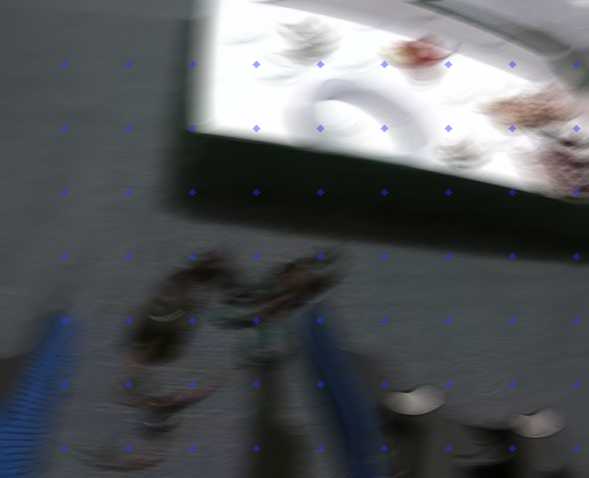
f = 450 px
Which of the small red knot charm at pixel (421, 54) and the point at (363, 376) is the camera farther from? The small red knot charm at pixel (421, 54) sits farther back.
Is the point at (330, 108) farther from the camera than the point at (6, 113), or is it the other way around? I'd go with the point at (330, 108).
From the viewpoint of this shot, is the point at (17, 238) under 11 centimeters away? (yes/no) no
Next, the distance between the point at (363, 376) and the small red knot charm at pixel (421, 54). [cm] approx 26.2 centimeters
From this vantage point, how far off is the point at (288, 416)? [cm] About 13.2 centimeters from the camera.
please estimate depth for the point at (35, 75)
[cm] Close to 19.4 centimeters.
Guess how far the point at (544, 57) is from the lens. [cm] Close to 35.3 centimeters.
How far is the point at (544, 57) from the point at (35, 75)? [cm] Somewhere around 42.1 centimeters.
